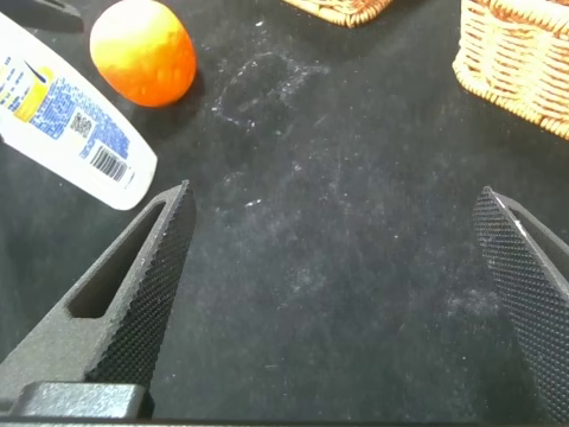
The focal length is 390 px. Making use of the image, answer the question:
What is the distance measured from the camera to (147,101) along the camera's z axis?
0.309 meters

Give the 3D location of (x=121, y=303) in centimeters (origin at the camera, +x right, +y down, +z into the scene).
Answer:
(-3.5, 1.9, 8.4)

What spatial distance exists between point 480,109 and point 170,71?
221 mm

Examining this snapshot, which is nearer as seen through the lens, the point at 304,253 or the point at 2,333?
the point at 304,253

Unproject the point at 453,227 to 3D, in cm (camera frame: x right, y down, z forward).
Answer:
(8.9, 0.7, 19.7)

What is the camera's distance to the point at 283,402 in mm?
189

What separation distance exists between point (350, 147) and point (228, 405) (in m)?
0.163

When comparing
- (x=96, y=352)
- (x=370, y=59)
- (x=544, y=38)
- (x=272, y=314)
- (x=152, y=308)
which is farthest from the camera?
(x=370, y=59)

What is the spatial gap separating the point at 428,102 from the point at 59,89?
0.221m

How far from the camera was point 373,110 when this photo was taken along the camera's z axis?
24.9 cm

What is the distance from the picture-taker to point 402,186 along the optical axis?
0.217 meters

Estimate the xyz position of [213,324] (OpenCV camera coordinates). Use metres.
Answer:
(-0.040, 0.063, 0.222)

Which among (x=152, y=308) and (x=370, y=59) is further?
(x=370, y=59)

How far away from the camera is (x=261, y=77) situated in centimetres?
30.4

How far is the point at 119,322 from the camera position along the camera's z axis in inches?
3.14

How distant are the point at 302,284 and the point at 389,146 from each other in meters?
0.099

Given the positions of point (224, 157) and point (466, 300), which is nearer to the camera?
point (466, 300)

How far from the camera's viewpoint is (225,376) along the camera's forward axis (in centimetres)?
20.6

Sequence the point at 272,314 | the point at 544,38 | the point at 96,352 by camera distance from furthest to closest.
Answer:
the point at 272,314
the point at 544,38
the point at 96,352

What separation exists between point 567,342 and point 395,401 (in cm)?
11.2

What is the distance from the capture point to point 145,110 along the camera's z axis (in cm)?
33.8

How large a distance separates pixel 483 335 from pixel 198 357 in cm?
14.8

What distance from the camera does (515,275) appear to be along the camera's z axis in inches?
3.83
